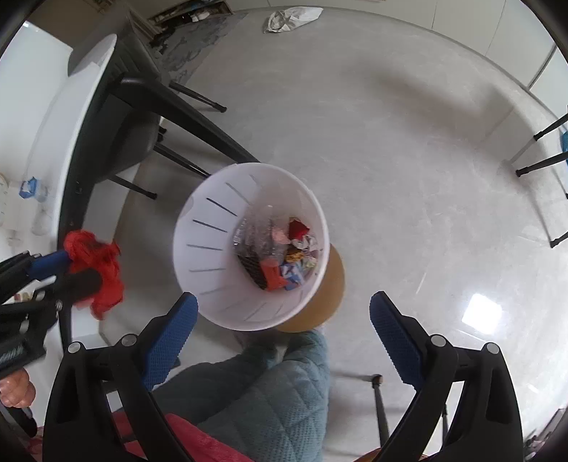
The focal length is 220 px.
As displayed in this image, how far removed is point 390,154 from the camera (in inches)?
30.43

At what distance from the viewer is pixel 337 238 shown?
0.801 metres

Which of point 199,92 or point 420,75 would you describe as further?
point 199,92

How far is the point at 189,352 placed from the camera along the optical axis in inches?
36.56

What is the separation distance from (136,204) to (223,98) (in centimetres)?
80.3

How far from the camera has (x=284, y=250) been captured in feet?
1.631

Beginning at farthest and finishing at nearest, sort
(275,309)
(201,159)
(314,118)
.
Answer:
(201,159)
(314,118)
(275,309)

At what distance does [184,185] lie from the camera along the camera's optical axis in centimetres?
103.0

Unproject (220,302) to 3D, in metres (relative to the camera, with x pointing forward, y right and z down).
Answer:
(0.375, -0.114, 0.127)

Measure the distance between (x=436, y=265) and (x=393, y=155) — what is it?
0.457 m

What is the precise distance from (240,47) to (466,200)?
61.44 inches

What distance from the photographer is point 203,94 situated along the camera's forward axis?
3.580ft

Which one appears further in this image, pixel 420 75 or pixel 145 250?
pixel 145 250

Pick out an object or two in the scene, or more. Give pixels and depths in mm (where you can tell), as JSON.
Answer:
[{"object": "bin", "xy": [208, 227], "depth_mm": 418}, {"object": "blue scrap", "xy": [30, 185]}]

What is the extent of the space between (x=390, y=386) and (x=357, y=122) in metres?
1.110

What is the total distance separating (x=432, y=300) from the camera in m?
0.669

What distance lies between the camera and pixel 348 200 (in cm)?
80.3

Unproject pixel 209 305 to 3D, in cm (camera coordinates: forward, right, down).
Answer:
(34.7, -12.7, 12.6)
